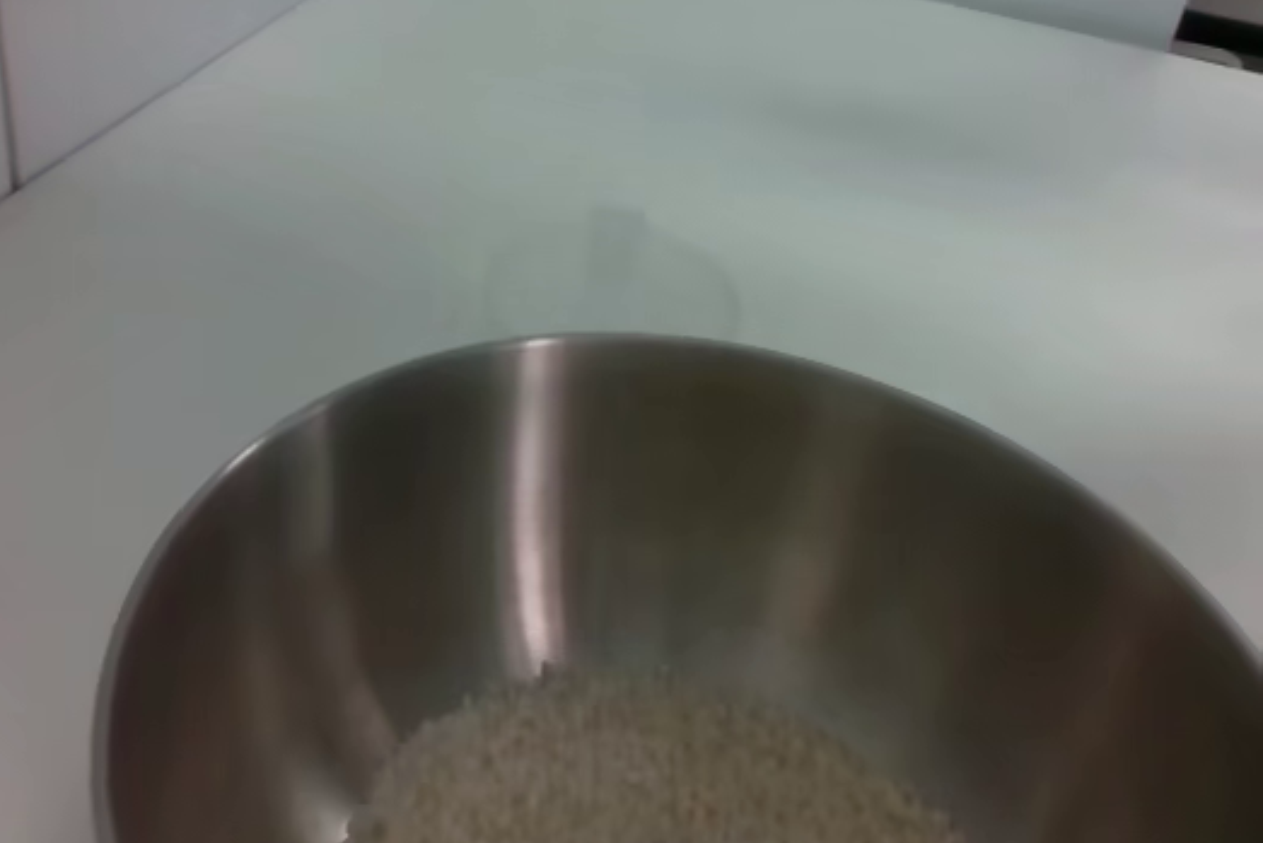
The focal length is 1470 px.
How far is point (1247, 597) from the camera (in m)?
0.422
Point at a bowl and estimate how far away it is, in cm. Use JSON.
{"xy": [745, 518], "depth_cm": 37.0}
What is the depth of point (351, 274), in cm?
52.9
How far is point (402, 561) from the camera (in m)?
0.354
